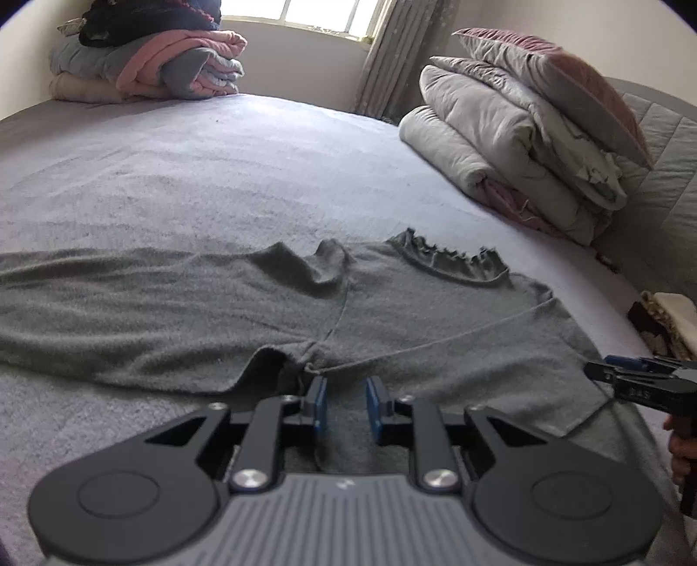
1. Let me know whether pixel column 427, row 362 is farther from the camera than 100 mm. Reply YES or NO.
YES.
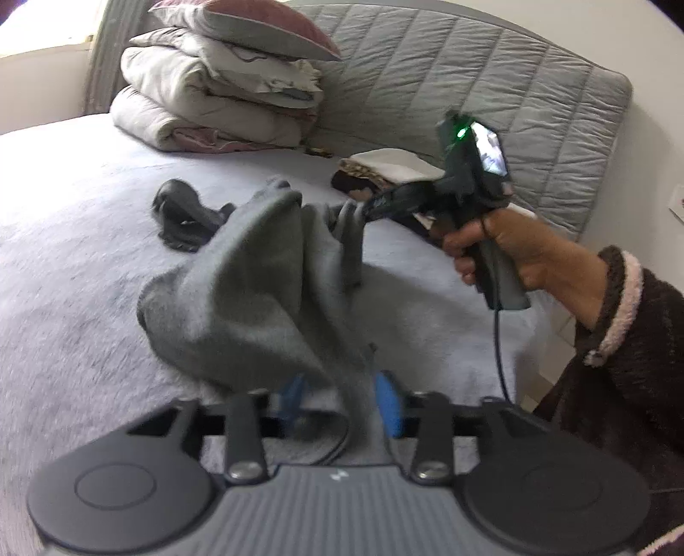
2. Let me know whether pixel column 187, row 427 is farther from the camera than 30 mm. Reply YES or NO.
YES.
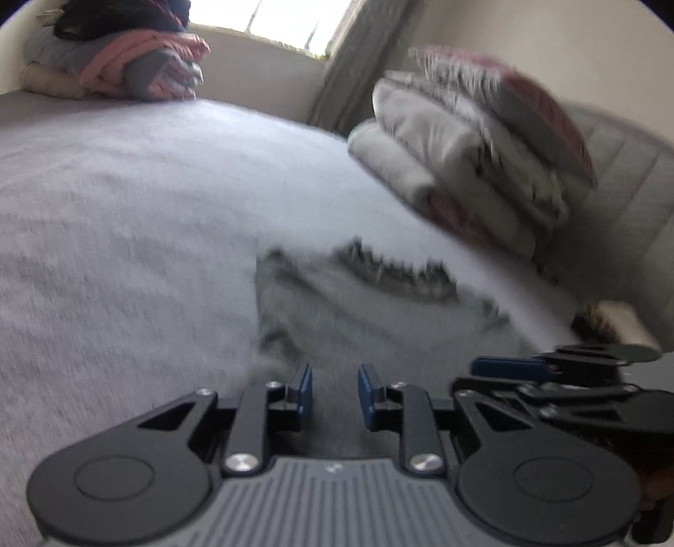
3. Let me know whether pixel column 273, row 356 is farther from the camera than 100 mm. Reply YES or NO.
YES.
